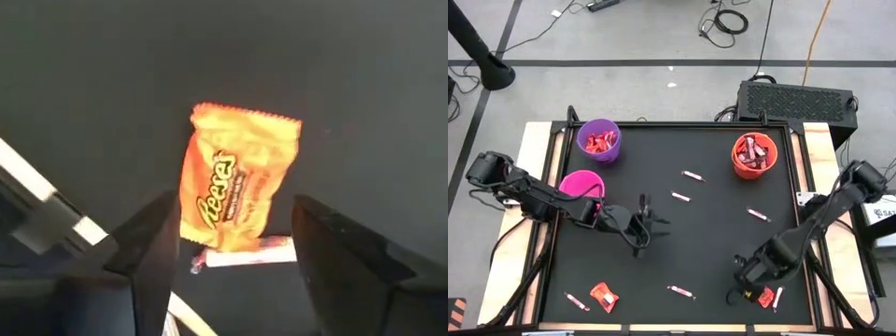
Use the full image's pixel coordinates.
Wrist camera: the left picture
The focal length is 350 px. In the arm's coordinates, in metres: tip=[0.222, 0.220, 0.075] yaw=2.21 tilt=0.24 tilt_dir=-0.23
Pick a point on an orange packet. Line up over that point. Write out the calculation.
Orange packet: pixel (237, 189)
Going straight down, the gripper lands at: (254, 118)
Error right in the picture ≈ -0.005 m
Error up in the picture ≈ -0.036 m
Picture right, in the arm's axes = (cos(yaw), sin(yaw)) = (cos(2.21), sin(2.21)) = (-0.597, 0.803)
Picture up, in the arm's axes = (-sin(yaw), cos(yaw)) = (-0.803, -0.597)
Move = error right × picture right + error up × picture up = -0.005 × (-0.597, 0.803) + (-0.036) × (-0.803, -0.597) = (0.032, 0.017) m
New position = tip + move = (0.222, 0.220) + (0.032, 0.017) = (0.254, 0.237) m
Distance to move = √(0.032² + 0.017²) = 0.036 m
Lined up before moving (within 0.02 m)? 0.036 ≥ 0.02, so no
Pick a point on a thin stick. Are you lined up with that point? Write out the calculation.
Thin stick: pixel (239, 256)
Going straight down, the gripper lands at: (254, 118)
Error right in the picture ≈ -0.002 m
Error up in the picture ≈ -0.085 m
Picture right, in the arm's axes = (cos(yaw), sin(yaw)) = (cos(2.21), sin(2.21)) = (-0.597, 0.803)
Picture up, in the arm's axes = (-sin(yaw), cos(yaw)) = (-0.803, -0.597)
Move = error right × picture right + error up × picture up = -0.002 × (-0.597, 0.803) + (-0.085) × (-0.803, -0.597) = (0.069, 0.049) m
New position = tip + move = (0.222, 0.220) + (0.069, 0.049) = (0.291, 0.269) m
Distance to move = √(0.069² + 0.049²) = 0.085 m
Lined up (within 0.02 m)? 0.085 ≥ 0.02, so no
